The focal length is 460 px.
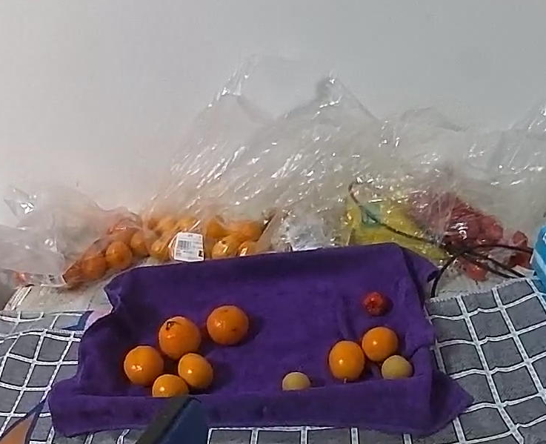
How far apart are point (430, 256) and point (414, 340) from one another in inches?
6.08

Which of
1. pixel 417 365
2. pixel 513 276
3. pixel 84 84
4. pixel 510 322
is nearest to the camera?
pixel 417 365

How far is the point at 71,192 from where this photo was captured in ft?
1.889

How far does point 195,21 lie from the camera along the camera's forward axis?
562 millimetres

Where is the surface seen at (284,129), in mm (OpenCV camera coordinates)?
(12, -119, 586)

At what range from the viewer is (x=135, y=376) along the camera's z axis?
417mm

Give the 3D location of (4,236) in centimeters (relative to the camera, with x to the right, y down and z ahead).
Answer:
(-32.9, 0.7, 48.4)

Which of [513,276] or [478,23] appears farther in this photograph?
[478,23]

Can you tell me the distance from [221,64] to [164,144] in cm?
14.1

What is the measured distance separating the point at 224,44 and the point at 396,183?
291 millimetres

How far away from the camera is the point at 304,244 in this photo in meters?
0.548

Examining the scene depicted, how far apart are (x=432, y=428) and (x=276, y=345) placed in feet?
0.589

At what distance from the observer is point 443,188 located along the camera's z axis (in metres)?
0.509

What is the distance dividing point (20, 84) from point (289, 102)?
432 millimetres

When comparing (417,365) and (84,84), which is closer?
(417,365)

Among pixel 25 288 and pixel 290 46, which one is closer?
pixel 290 46

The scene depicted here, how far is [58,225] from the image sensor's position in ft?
1.683

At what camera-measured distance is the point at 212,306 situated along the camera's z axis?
0.521m

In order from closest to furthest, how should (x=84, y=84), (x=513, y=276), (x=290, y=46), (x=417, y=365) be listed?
(x=417, y=365), (x=513, y=276), (x=290, y=46), (x=84, y=84)

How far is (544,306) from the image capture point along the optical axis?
394 millimetres

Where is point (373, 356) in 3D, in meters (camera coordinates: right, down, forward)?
(0.087, 0.119, 0.387)

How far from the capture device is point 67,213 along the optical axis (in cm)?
53.9
